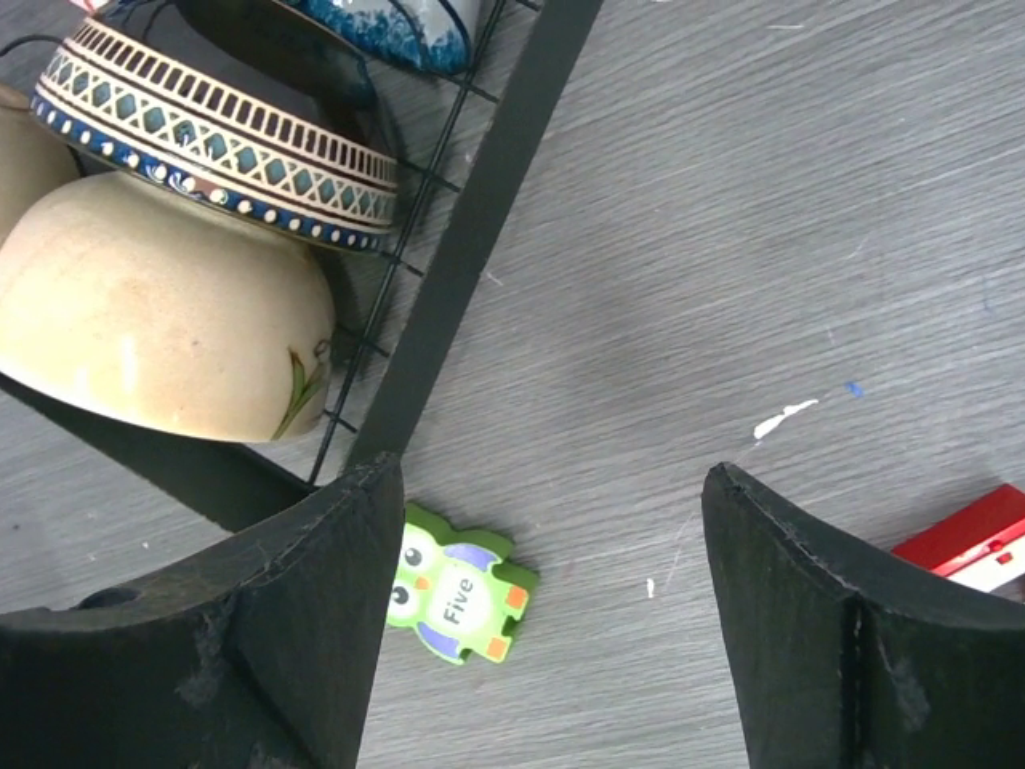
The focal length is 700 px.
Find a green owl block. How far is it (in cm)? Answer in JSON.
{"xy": [462, 593], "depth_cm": 29.0}
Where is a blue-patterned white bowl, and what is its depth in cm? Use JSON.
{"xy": [415, 32], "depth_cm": 24.6}
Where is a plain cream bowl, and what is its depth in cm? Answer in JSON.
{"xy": [146, 305], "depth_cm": 19.7}
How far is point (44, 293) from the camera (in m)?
0.19
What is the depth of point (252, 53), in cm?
20.0
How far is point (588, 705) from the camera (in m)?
0.30
